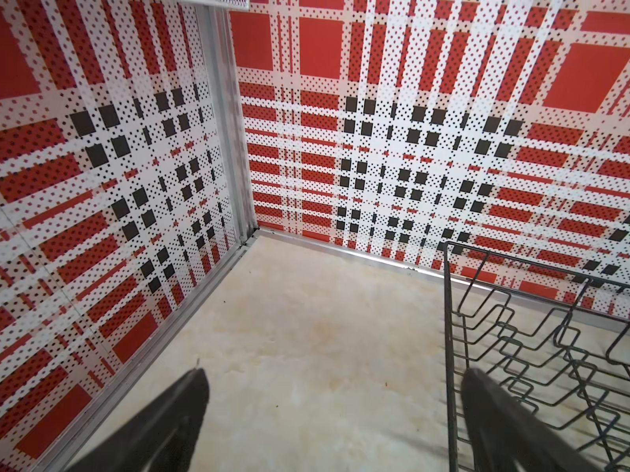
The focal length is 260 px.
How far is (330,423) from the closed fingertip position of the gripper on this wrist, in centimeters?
28.4

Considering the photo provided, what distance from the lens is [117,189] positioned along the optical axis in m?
0.357

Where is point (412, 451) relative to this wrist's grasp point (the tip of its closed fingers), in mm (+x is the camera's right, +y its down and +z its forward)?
(108, 185, 208)

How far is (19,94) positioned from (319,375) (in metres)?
0.419

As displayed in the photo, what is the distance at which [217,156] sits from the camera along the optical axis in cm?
52.3

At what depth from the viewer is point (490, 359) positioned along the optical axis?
0.387 m

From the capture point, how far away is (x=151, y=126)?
379 mm

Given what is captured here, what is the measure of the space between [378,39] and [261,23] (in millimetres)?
183

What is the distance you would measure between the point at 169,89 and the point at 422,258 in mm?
536

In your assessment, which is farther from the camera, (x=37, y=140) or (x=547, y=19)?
(x=547, y=19)

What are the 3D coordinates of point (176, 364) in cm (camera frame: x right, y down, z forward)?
(-18.8, 16.5, 38.1)

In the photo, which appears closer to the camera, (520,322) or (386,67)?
(386,67)

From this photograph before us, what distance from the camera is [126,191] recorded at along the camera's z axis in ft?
1.213

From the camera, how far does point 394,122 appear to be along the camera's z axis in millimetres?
430

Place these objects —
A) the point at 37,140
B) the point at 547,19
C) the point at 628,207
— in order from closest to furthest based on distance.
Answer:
the point at 37,140 < the point at 547,19 < the point at 628,207

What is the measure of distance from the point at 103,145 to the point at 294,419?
1.254 feet

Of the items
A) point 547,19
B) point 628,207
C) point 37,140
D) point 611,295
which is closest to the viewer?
point 37,140

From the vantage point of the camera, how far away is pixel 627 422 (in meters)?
0.320

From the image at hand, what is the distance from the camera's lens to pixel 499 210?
0.455 meters

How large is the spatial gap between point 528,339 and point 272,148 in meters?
0.550

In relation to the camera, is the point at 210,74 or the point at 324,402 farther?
the point at 210,74

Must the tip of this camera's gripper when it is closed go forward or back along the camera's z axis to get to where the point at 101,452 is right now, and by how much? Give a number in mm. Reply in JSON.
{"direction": "back", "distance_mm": 35}

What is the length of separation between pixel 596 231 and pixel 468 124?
0.289 m

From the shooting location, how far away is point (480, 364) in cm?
38.1

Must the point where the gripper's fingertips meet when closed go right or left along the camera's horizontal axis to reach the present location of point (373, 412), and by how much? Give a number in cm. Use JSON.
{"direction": "right", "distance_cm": 6.9}

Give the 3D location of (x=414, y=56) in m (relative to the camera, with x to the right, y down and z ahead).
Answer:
(0.144, -0.241, 0.369)

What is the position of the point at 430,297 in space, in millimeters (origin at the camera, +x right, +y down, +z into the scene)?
(214, 106, 474)
